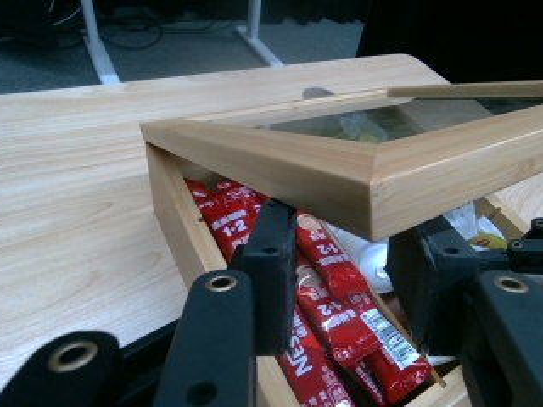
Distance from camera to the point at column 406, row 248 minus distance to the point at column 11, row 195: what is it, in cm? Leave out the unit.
-21.8
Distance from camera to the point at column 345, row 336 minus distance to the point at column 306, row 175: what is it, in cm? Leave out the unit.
9.4
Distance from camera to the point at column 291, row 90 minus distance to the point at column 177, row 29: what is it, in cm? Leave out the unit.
-143.4
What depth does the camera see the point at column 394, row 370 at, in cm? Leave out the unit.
17.7
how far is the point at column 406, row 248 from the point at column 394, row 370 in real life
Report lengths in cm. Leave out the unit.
11.9
